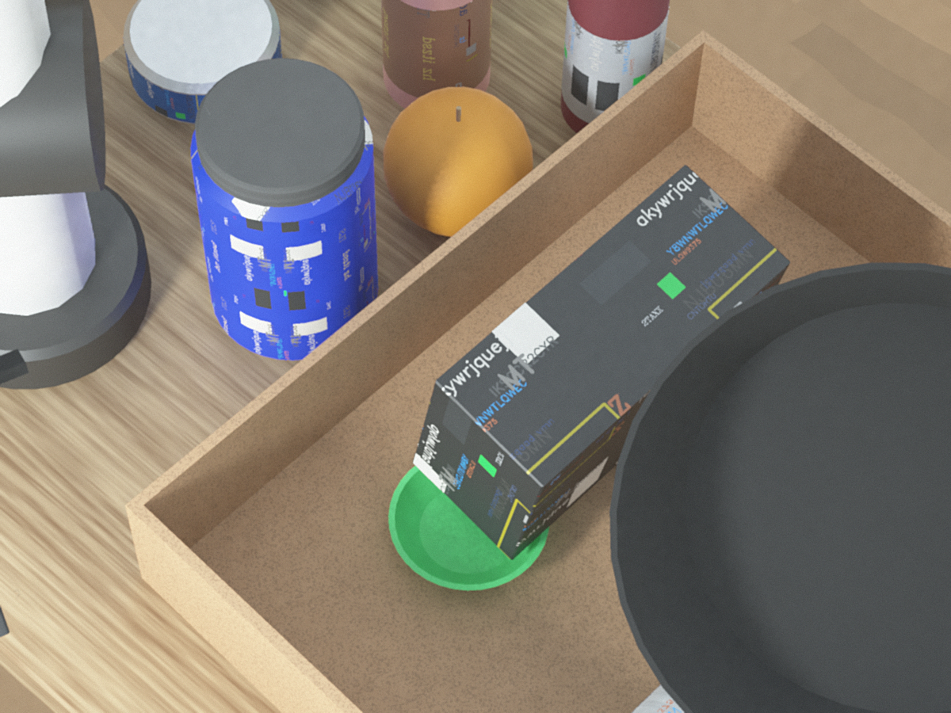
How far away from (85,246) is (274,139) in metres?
0.136

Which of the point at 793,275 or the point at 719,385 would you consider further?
the point at 793,275

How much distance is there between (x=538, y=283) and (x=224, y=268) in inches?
6.93

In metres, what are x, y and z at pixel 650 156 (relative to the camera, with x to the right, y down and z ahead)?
(0.094, -0.108, 1.325)

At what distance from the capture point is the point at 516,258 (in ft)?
4.187

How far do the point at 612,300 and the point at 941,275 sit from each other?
0.195 m

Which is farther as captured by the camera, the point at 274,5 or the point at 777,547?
the point at 274,5

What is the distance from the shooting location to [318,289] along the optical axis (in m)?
1.205

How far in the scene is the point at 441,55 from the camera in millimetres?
1300

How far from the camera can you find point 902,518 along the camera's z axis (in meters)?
1.052

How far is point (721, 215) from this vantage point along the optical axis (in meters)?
1.158

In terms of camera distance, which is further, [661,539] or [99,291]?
[99,291]

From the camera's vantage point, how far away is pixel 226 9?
1.339 metres

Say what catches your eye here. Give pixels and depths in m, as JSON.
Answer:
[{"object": "can", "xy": [194, 48], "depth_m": 1.324}, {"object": "box", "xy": [586, 360], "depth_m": 1.119}]

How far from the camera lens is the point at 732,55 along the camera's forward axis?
1.276m

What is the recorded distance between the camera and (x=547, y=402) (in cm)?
110.8

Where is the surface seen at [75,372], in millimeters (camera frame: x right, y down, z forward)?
(-203, 8, 1244)

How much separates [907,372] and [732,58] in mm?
293
